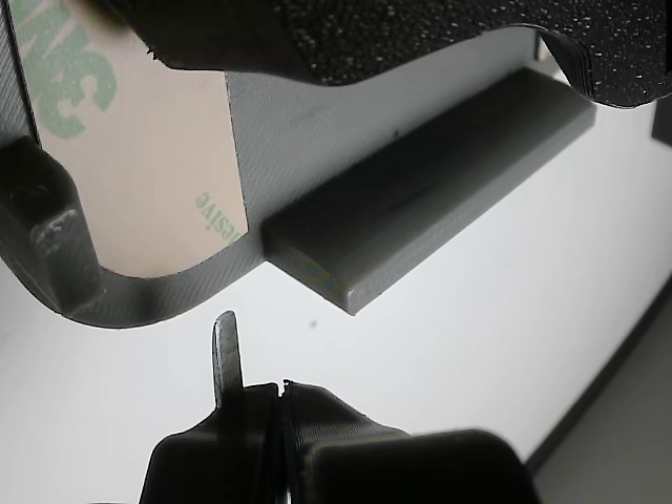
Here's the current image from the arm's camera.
(1) For this image, is the camera closer to the spot at pixel (197,156) or not, when compared with the spot at pixel (625,404)?
Solution: Yes
(2) Is the spot at pixel (279,351) nearer to the camera than the spot at pixel (398,258), or the other way round?
Solution: The spot at pixel (398,258)
(3) Give the depth of the spot at pixel (175,40) relative to the camera.
Solution: Roughly 2.9 in
